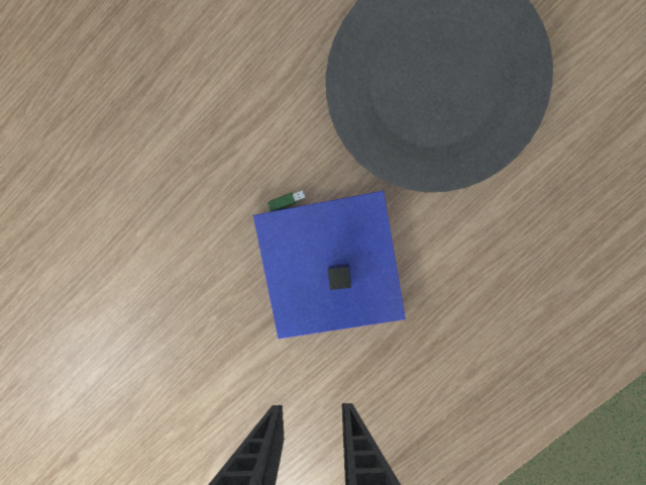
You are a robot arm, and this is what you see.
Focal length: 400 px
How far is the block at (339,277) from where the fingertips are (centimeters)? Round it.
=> 28 cm
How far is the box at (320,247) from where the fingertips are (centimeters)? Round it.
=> 30 cm
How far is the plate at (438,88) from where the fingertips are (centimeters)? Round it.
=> 38 cm
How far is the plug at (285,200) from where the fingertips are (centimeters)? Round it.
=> 32 cm
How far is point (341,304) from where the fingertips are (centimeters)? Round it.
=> 30 cm
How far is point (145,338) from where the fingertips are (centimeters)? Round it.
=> 41 cm
